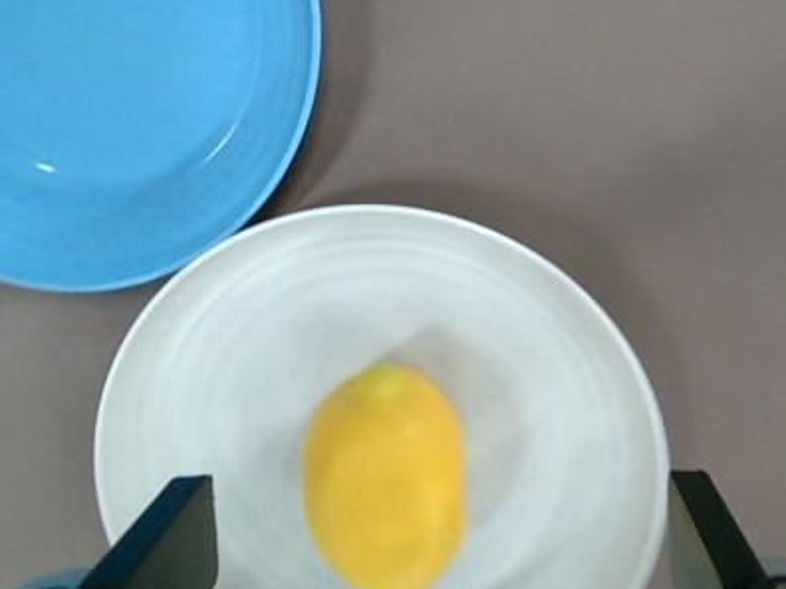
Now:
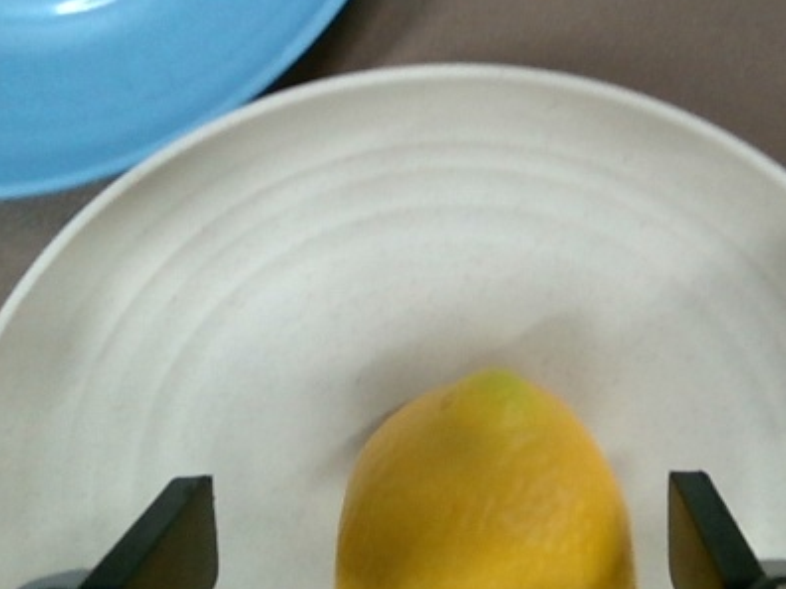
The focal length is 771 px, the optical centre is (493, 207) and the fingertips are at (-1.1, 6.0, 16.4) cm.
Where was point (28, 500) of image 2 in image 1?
[142, 448]
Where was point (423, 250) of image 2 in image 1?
[348, 295]
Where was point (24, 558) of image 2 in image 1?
[143, 479]
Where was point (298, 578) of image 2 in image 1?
[294, 484]
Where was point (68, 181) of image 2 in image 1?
[143, 279]
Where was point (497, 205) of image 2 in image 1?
[387, 266]
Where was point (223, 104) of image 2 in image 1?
[226, 230]
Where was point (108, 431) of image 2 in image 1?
[181, 409]
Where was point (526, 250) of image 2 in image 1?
[407, 291]
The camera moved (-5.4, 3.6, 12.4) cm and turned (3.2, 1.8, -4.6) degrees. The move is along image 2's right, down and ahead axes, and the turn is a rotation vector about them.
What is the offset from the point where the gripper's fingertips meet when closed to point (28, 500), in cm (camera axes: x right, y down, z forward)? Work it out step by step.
In image 1: (142, 448)
Lens distortion: small
Without the rotation = (142, 448) rotated by (-3.2, -1.8, 4.6) degrees = (85, 469)
Parallax in x = 85 - 28 = 57 px
Pixels from centre = 85 - 493 = -408 px
Depth = (focal length * move right - pixels from centre * move ahead) / parallax = (771 * (-5.4) - (-408) * 12.4) / 57 = (-4163.4 - (-5059.2)) / 57 = 895.8 / 57 = 15.7 cm
Right of the camera = (x - centre x) * depth / focal length = (28 - 493) * 15.7 / 771 = -9.5 cm
Down from the camera = (y - centre y) * depth / focal length = (500 - 207) * 15.7 / 771 = 6.0 cm
Offset = (right, down, depth) - fingertips = (-9.5, 6.0, 15.7) - (-1.1, 6.0, 16.4) = (-8.4, 0.0, -0.7) cm
Between the fingers? no
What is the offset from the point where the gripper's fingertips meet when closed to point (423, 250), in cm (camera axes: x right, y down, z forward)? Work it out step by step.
In image 1: (348, 295)
Lens distortion: small
Without the rotation = (348, 295) rotated by (-3.2, -1.8, 4.6) degrees = (313, 327)
Parallax in x = 313 - 423 = -110 px
Pixels from centre = 313 - 493 = -180 px
Depth = (focal length * move right - pixels from centre * move ahead) / parallax = (771 * (-5.4) - (-180) * 12.4) / (-110) = (-4163.4 - (-2232)) / (-110) = -1931.4 / (-110) = 17.6 cm
Right of the camera = (x - centre x) * depth / focal length = (423 - 493) * 17.6 / 771 = -1.6 cm
Down from the camera = (y - centre y) * depth / focal length = (250 - 207) * 17.6 / 771 = 1.0 cm
Offset = (right, down, depth) - fingertips = (-1.6, 1.0, 17.6) - (-1.1, 6.0, 16.4) = (-0.5, -5.0, 1.2) cm
Between the fingers? no
